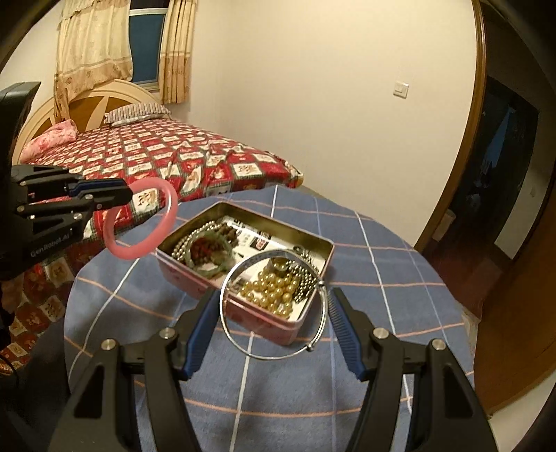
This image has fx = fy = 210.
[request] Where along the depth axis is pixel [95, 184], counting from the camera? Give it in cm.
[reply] 12.9 centimetres
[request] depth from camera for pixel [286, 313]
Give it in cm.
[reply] 23.5 centimetres
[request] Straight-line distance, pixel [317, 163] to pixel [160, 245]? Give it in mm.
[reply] 1505 millimetres
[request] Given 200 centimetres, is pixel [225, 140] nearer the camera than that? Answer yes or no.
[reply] Yes
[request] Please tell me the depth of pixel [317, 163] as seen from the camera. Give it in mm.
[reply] 1548 millimetres
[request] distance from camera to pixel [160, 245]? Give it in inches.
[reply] 9.9 inches
